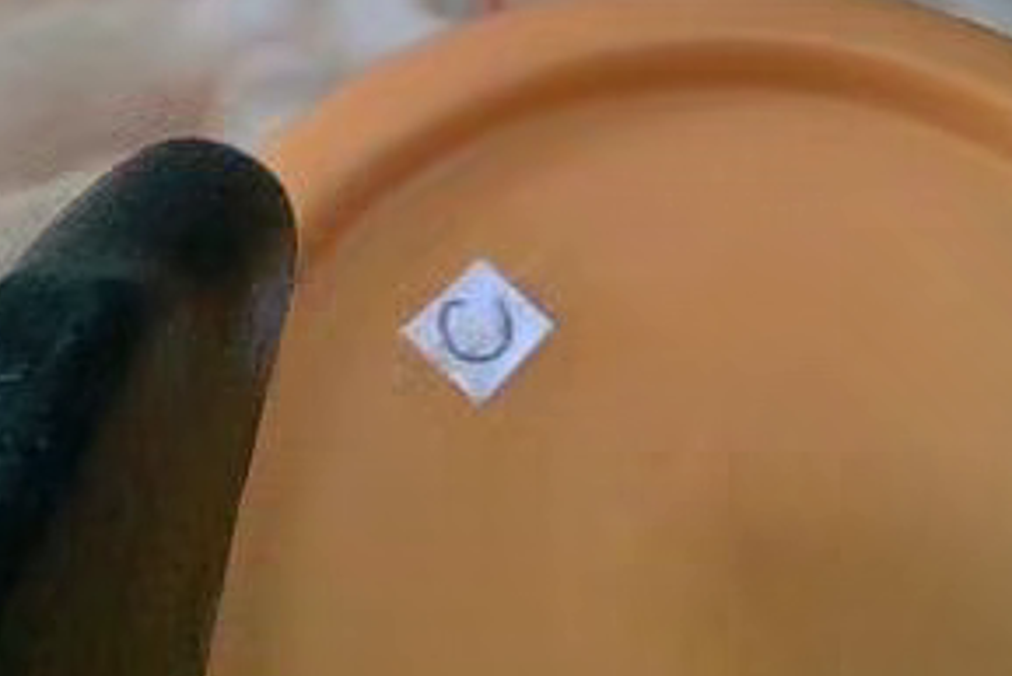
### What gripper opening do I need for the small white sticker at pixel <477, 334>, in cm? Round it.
1 cm

